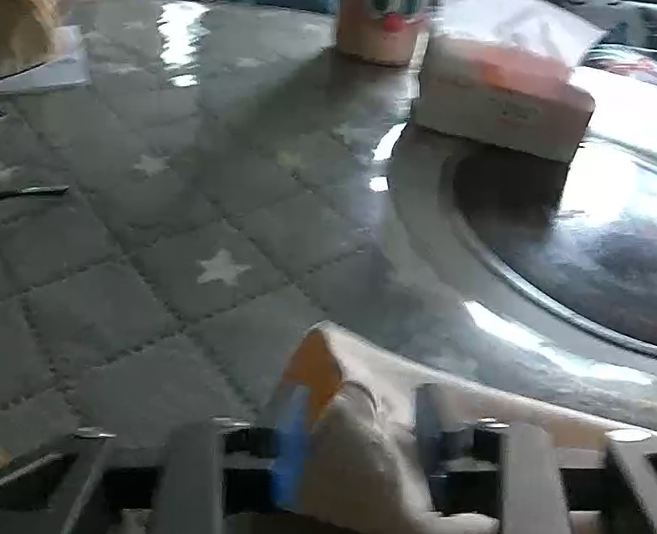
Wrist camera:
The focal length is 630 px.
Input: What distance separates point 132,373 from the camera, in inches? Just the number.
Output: 8.5
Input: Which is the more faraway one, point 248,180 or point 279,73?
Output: point 279,73
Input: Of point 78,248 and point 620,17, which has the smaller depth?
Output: point 78,248
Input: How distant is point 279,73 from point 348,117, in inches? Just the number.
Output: 3.4
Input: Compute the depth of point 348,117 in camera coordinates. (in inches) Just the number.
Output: 16.4
